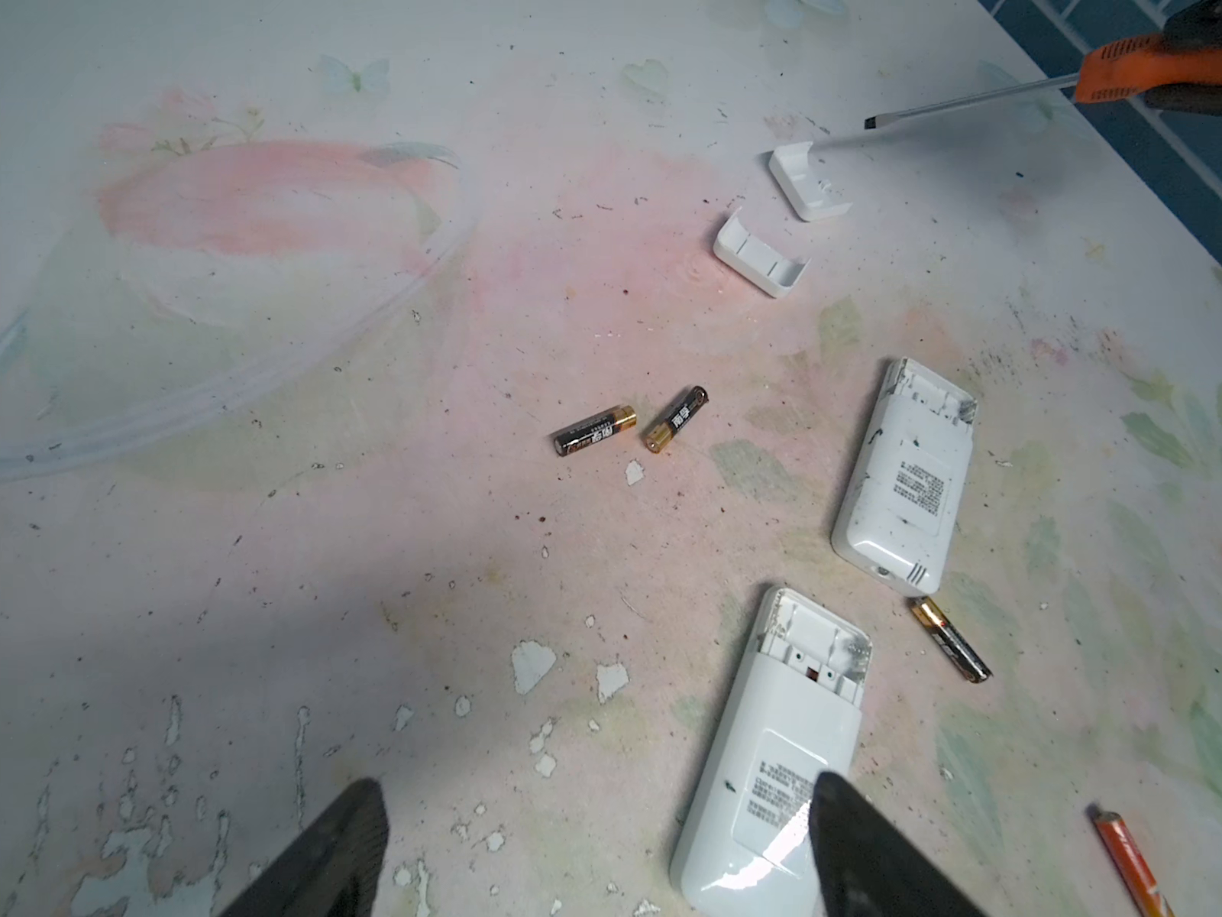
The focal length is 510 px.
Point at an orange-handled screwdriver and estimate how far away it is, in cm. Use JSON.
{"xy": [1133, 65], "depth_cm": 24.7}
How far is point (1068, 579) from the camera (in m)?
0.288
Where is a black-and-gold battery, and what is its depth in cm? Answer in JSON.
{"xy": [696, 399], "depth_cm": 27.3}
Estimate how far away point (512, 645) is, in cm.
22.5
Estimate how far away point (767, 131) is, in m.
0.371
